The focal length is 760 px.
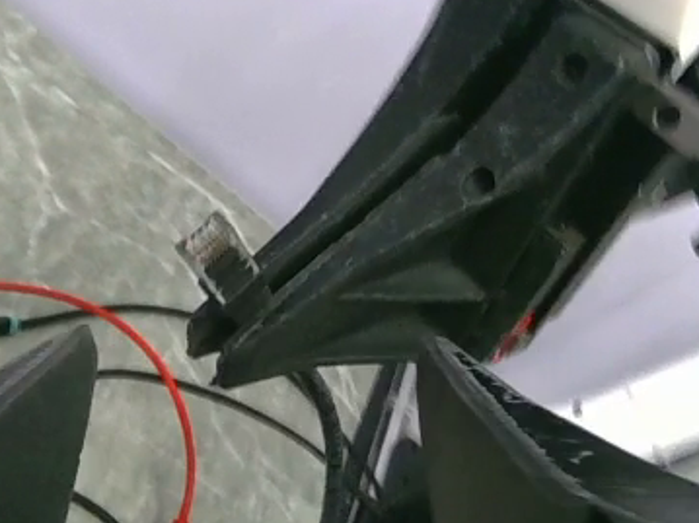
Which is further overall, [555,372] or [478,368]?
[555,372]

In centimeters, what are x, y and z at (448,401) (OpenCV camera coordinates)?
(1.5, 2.2, 12.1)

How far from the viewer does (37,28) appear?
2.455 feet

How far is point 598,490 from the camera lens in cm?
7.7

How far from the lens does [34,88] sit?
2.263 feet

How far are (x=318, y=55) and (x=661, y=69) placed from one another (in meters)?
0.591

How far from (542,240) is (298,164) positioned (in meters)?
0.626

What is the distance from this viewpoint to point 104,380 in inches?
21.38

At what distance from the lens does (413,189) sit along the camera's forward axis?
18.6cm

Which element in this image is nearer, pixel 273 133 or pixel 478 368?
pixel 478 368

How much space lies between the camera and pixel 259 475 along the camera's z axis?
0.582 metres

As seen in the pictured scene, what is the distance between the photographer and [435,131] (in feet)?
0.629

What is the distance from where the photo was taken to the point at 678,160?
0.627ft

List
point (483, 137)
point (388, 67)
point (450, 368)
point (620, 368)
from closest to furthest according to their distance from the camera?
point (450, 368) → point (483, 137) → point (388, 67) → point (620, 368)

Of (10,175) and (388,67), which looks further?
(388,67)

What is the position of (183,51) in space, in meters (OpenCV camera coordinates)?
(-0.171, -0.217, 0.772)

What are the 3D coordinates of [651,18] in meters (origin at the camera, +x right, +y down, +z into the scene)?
(0.071, -0.058, 0.187)

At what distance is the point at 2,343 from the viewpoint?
507mm

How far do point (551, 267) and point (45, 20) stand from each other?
28.24 inches

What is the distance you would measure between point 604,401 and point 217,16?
19.77 inches

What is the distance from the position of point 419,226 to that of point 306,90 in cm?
60.8

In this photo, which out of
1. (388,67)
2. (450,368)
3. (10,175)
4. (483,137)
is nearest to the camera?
(450,368)

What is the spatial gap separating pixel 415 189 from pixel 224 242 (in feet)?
0.169
